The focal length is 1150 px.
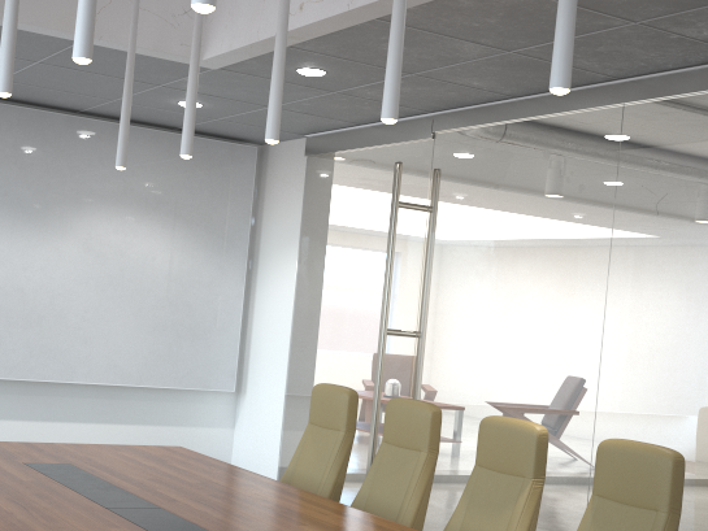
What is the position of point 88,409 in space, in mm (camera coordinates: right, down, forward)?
(-2531, 1377, 10826)

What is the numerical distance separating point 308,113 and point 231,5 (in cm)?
221

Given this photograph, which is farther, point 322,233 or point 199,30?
point 322,233

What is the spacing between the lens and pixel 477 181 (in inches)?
345

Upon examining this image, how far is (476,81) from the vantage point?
314 inches

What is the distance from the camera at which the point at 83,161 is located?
34.7 feet

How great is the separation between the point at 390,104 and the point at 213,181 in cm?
672

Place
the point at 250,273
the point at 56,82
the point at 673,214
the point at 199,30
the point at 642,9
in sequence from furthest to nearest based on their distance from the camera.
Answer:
the point at 250,273
the point at 56,82
the point at 673,214
the point at 199,30
the point at 642,9

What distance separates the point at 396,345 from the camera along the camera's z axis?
9.41 meters

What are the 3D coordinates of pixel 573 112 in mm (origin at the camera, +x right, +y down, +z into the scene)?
(1480, -1036, 7978)

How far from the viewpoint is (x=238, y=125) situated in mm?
10680

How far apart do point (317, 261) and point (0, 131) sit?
3082 mm

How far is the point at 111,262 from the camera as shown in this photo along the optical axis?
35.2 ft

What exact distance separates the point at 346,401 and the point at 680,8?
9.13 ft

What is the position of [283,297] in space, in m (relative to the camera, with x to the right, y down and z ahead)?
(-0.68, 0.31, 11.11)

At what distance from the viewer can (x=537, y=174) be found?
8221 mm

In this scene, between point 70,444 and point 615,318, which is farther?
point 615,318

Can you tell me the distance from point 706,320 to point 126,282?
18.9 ft

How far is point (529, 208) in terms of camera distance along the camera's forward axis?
825 centimetres

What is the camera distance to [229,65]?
810cm

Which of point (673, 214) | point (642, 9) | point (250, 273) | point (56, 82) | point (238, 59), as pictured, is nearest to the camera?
point (642, 9)

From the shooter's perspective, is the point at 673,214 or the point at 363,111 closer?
the point at 673,214

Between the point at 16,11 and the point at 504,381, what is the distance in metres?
4.62
